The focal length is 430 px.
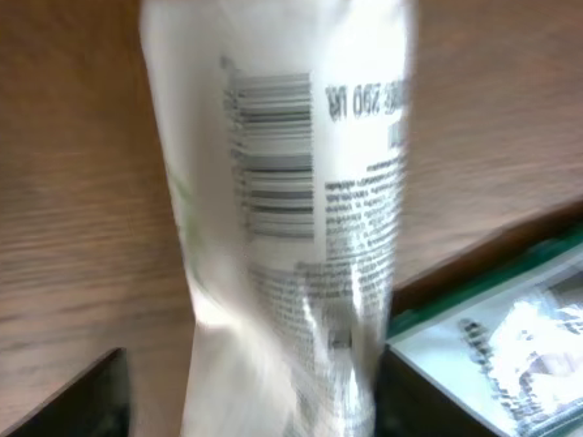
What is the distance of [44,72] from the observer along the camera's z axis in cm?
10.4

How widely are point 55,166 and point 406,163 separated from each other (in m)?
0.10

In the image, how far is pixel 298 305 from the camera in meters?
0.10

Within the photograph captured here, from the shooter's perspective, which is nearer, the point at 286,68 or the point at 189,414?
the point at 286,68

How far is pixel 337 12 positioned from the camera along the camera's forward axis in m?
0.10

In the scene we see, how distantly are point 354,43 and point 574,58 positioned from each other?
7.1cm

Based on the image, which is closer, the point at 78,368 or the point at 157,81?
the point at 157,81

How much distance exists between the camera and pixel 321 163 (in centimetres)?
9.7

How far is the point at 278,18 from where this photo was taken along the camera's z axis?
0.09 metres

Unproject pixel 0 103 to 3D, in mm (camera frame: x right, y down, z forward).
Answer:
(-77, -30, 105)

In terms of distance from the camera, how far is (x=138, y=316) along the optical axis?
0.441 feet

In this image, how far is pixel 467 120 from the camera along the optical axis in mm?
127

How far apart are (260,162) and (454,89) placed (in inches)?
2.48

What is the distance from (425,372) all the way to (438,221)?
0.05 meters

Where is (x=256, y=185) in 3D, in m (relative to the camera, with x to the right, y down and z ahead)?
(-0.009, -0.008, 0.100)

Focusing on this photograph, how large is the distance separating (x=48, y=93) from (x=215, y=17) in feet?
0.16

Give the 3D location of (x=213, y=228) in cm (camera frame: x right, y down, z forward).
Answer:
(-2.1, 0.3, 11.2)

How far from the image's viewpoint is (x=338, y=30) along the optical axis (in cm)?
9.5

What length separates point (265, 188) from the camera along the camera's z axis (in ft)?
0.33

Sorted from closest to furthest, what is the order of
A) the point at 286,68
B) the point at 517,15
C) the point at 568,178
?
the point at 286,68 < the point at 517,15 < the point at 568,178

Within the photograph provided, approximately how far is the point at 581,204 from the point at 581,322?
0.124ft

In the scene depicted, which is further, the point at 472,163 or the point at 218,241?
the point at 472,163

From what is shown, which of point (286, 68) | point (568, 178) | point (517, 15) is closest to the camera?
point (286, 68)
